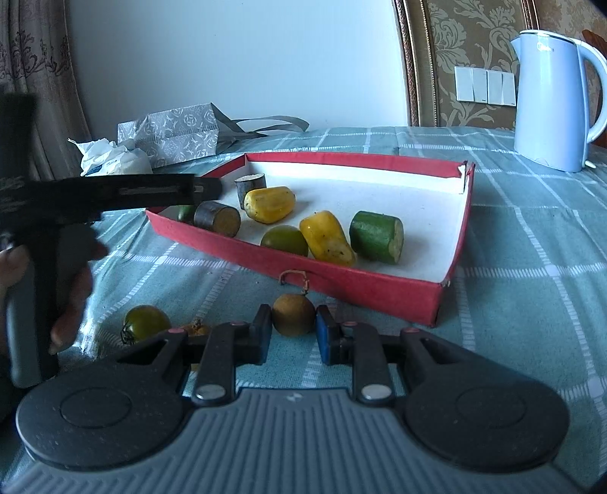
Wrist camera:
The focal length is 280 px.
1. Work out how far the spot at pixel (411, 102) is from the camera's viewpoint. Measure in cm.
58.3
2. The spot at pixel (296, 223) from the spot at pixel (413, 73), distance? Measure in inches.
21.3
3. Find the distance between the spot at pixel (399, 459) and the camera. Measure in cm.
3.6
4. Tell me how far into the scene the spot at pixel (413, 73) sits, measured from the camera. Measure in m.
0.541
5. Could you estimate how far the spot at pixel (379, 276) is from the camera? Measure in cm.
14.7
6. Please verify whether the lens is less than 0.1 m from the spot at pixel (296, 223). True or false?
false
